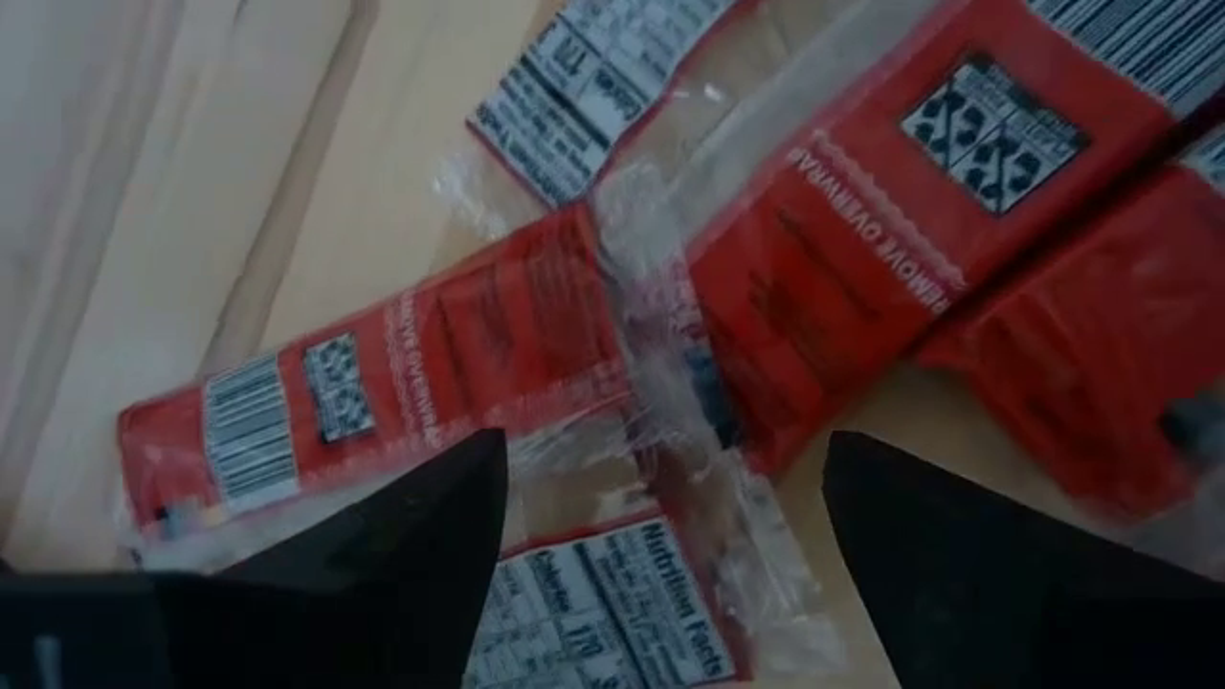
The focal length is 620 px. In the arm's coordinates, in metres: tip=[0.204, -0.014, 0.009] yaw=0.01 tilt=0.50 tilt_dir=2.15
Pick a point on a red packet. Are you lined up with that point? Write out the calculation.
Red packet: at (1030, 92)
Spot straight below the gripper: (679, 456)
Error right in the image ≈ 0.058 m
Error up in the image ≈ 0.058 m
Image right, in the arm's axes = (cos(yaw), sin(yaw)) = (cos(0.01), sin(0.01)) = (1.000, 0.010)
Image up, in the arm's axes = (-sin(yaw), cos(yaw)) = (-0.010, 1.000)
Move = error right × image right + error up × image up = 0.058 × (1.000, 0.010) + 0.058 × (-0.010, 1.000) = (0.057, 0.059) m
New position = tip + move = (0.204, -0.014) + (0.057, 0.059) = (0.261, 0.045) m
Length of the move = √(0.057² + 0.059²) = 0.082 m
Lined up (within 0.02 m)? 0.082 ≥ 0.02, so no
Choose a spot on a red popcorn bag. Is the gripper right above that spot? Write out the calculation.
Red popcorn bag: at (1086, 351)
Spot straight below the gripper: (679, 456)
Error right in the image ≈ 0.064 m
Error up in the image ≈ 0.018 m
Image right, in the arm's axes = (cos(yaw), sin(yaw)) = (cos(0.01), sin(0.01)) = (1.000, 0.010)
Image up, in the arm's axes = (-sin(yaw), cos(yaw)) = (-0.010, 1.000)
Move = error right × image right + error up × image up = 0.064 × (1.000, 0.010) + 0.018 × (-0.010, 1.000) = (0.064, 0.019) m
New position = tip + move = (0.204, -0.014) + (0.064, 0.019) = (0.268, 0.005) m
Length of the move = √(0.064² + 0.019²) = 0.067 m
Lined up (within 0.02 m)? 0.067 ≥ 0.02, so no
